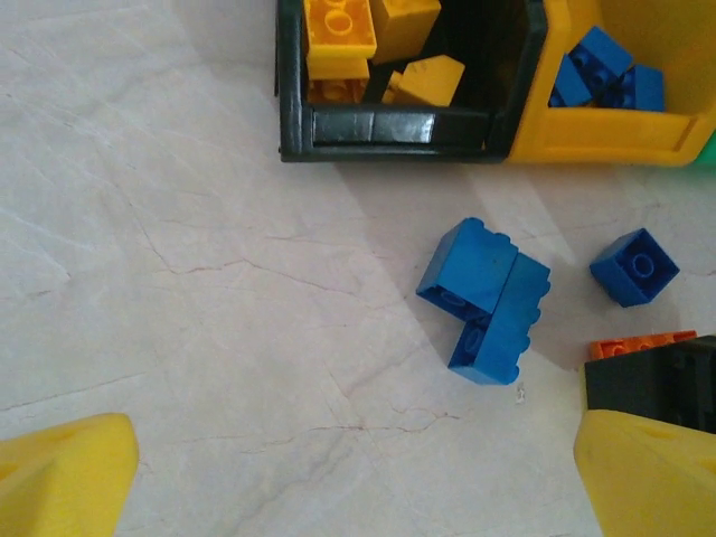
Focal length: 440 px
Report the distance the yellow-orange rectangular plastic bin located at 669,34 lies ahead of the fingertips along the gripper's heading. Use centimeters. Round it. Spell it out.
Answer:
Twenty-two centimetres.
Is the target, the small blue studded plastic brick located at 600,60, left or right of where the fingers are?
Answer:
Right.
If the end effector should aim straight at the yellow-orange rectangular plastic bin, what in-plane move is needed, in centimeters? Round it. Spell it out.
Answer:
Nineteen centimetres right, then eight centimetres up.
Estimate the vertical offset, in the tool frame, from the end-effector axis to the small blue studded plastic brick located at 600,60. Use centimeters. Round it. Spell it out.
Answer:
Seven centimetres up.
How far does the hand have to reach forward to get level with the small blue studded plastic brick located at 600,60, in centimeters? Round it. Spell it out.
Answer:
Twenty-two centimetres.
